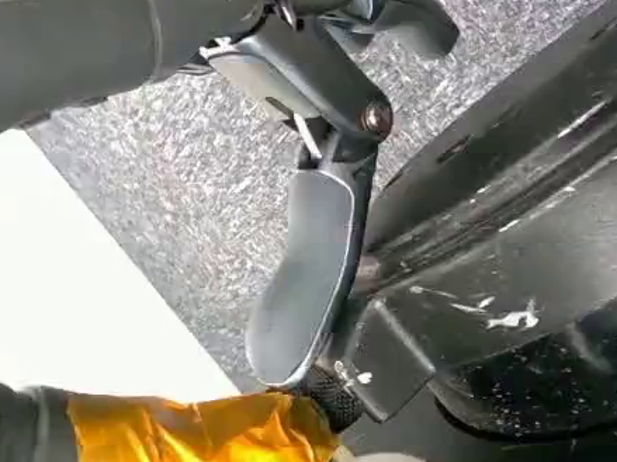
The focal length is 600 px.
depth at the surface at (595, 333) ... 0.08 meters
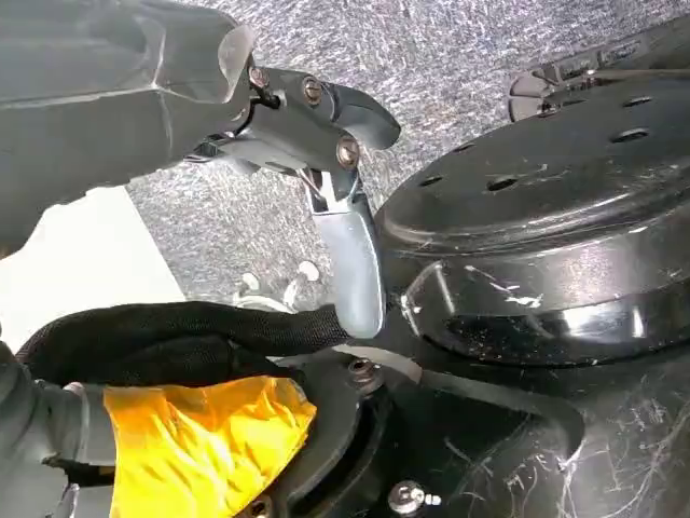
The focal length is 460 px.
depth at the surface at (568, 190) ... 0.11 meters
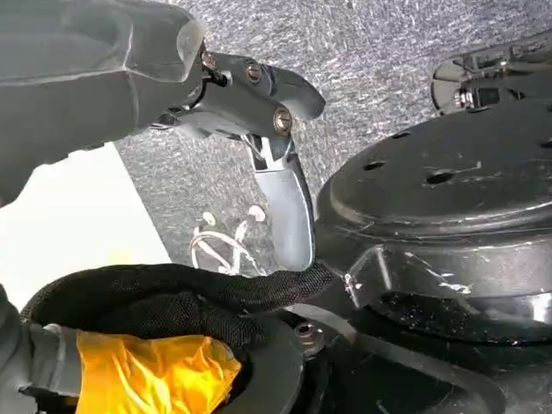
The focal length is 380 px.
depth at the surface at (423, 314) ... 0.11 meters
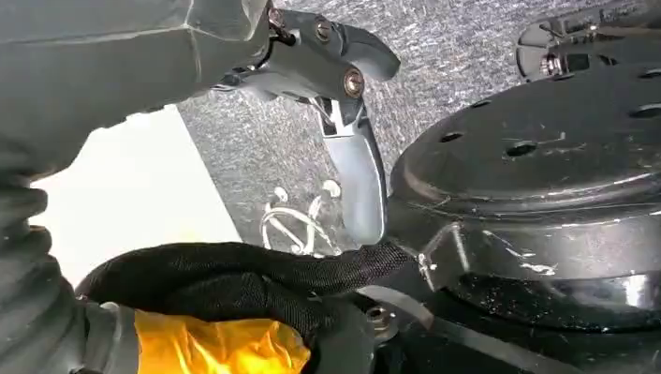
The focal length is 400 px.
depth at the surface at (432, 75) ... 0.78 meters
